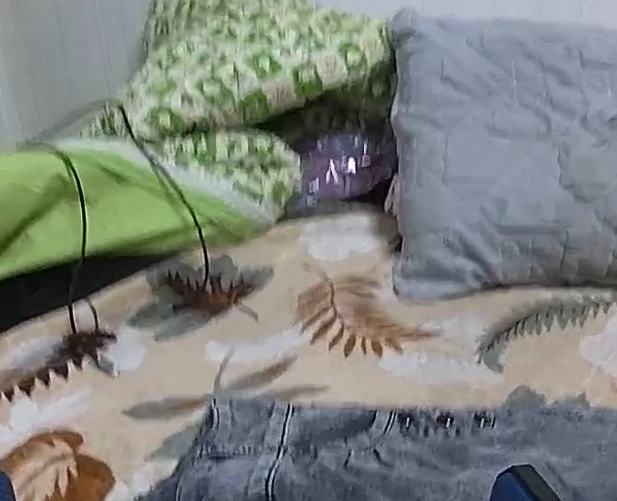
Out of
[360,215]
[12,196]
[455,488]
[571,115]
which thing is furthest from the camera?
[360,215]

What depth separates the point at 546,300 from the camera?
1.968ft

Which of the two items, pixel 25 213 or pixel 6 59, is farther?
pixel 6 59

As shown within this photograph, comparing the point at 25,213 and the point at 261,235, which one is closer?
the point at 25,213

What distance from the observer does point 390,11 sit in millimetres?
926

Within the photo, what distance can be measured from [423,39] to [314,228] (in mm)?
293

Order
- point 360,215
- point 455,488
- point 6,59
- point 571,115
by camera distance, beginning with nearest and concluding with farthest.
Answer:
point 455,488 < point 571,115 < point 360,215 < point 6,59

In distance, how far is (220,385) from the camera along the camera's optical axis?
49.5cm

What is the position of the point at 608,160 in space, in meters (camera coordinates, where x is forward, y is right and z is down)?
(0.582, 0.351, -0.112)

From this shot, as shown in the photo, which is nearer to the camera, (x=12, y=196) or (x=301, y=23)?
(x=12, y=196)

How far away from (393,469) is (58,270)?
0.430 metres

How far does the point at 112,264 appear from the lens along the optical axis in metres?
0.596

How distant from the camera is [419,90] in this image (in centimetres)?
68.2

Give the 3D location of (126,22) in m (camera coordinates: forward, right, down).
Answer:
(0.982, -0.340, -0.452)

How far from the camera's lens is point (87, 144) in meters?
0.585

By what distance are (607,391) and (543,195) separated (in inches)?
8.78

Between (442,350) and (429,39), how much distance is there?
1.341ft

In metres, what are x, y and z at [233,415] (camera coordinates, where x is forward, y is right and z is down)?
(0.442, -0.061, 0.136)

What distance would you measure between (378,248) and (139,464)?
40.0cm

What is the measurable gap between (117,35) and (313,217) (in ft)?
1.953

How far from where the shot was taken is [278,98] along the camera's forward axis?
2.242ft

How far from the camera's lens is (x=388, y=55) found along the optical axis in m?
0.740

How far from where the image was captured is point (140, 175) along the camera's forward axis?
59.5cm
